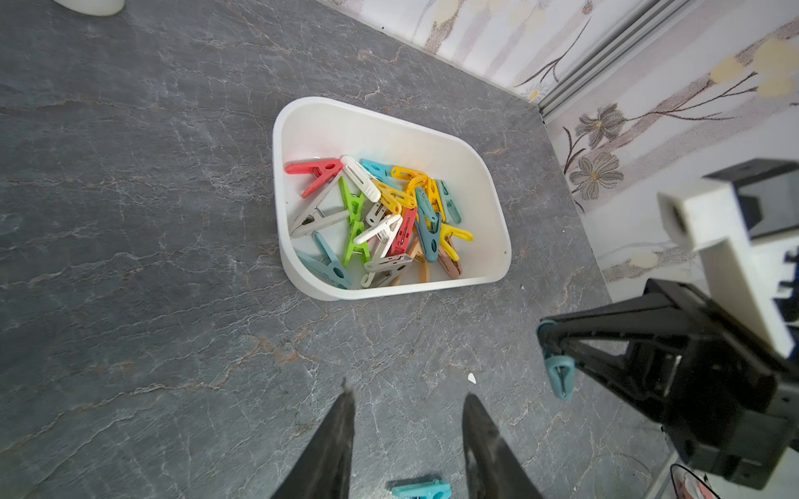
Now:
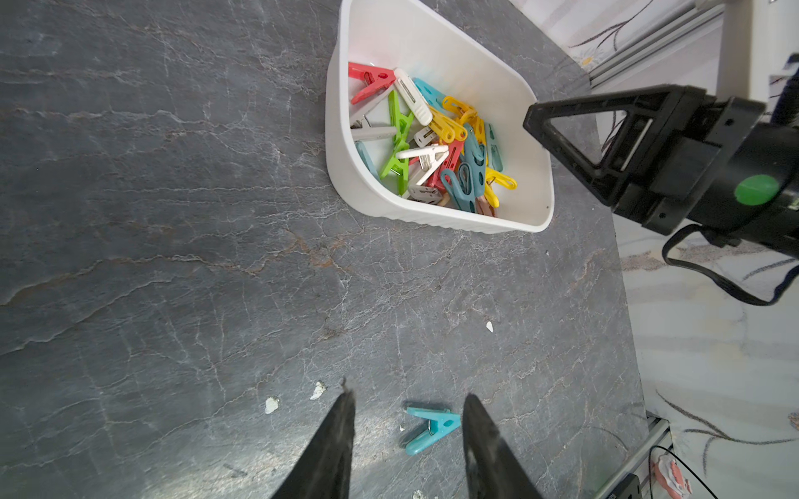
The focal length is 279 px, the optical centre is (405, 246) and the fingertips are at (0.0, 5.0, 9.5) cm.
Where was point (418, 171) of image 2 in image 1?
[379, 245]
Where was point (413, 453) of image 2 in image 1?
out of view
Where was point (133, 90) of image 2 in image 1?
[91, 242]
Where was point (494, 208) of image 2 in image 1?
[456, 262]
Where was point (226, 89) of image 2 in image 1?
[180, 217]
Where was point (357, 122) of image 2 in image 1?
[309, 216]
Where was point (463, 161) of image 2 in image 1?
[417, 227]
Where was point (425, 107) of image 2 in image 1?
[373, 186]
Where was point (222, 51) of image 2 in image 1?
[174, 184]
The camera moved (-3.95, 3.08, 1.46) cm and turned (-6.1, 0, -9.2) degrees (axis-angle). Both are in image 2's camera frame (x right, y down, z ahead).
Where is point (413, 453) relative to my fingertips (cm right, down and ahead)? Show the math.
Match in image 1: out of view, so can't triangulate
Depth ~ 22.2 cm
Right of the camera ~ 0.6 cm
Down from the camera ~ 15.4 cm
Offset = (right, down, depth) - fingertips = (0.6, 15.4, 22.2) - (0.0, 5.0, 9.5) = (0.6, 10.4, 12.7) cm
Would the fingertips close on that exact spot? no
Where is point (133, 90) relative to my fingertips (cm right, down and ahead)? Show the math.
Match in image 1: (91, 242)
Lens distortion: small, but non-square pixels can throw off triangulation
Depth ~ 16.0 cm
Right of the camera ~ -15.7 cm
Down from the camera ~ -8.4 cm
Offset = (right, down, depth) - fingertips = (-15.7, -8.4, 16.0) - (0.0, 5.0, 9.5) = (-15.7, -13.4, 6.5) cm
Would the fingertips close on that exact spot? no
